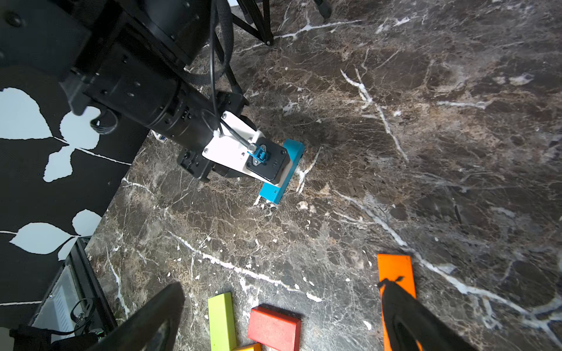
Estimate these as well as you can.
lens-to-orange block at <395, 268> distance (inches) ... 7.5
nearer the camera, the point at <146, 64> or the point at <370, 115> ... point at <146, 64>
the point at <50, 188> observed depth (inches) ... 18.4
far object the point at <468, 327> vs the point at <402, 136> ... point at <402, 136>
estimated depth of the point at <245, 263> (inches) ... 11.0
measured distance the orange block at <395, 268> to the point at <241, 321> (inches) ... 7.8
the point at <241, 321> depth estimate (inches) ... 10.2
